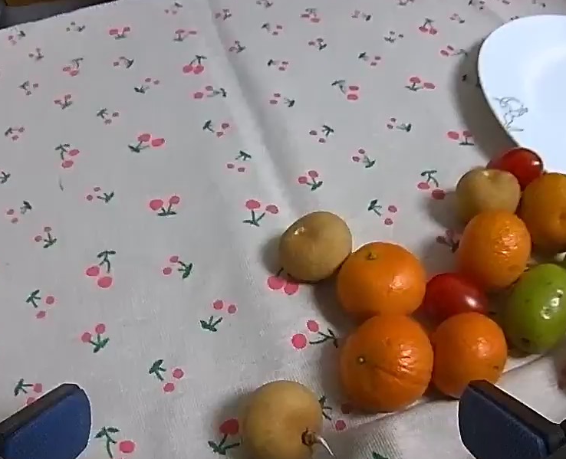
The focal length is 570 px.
camera-to-point (19, 161) distance = 274 millimeters.
est. distance point (548, 176) to point (485, 27) = 175 millimeters.
point (462, 289) or point (250, 205) in front = Point (462, 289).
